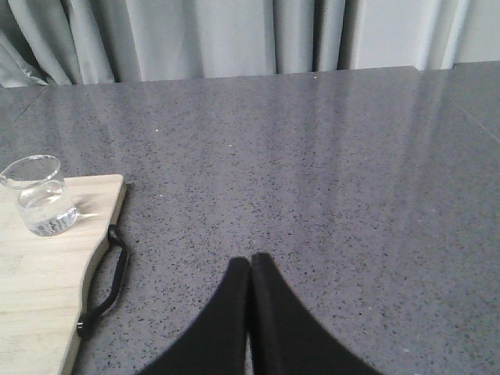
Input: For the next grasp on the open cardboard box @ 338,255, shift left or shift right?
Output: not in frame
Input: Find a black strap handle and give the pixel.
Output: 119,276
